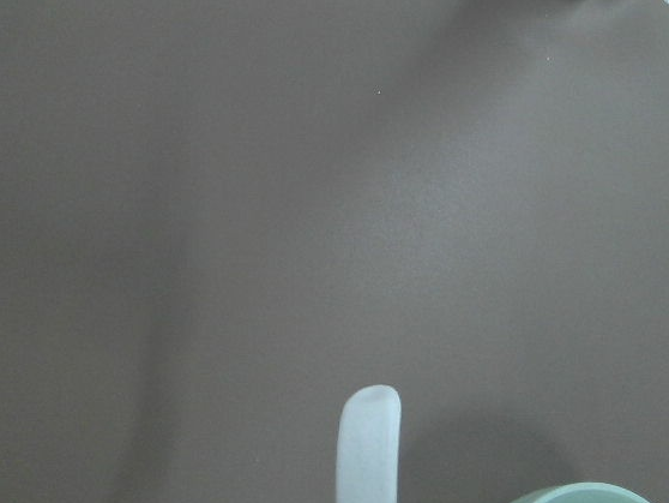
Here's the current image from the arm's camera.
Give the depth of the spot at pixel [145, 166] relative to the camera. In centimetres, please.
30.0cm
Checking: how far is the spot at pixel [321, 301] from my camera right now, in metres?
0.309m
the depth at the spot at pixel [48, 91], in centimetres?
29.4cm
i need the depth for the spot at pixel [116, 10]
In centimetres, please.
31.9cm
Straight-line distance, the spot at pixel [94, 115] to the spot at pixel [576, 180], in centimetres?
31.1cm
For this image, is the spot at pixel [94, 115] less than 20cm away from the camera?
nope
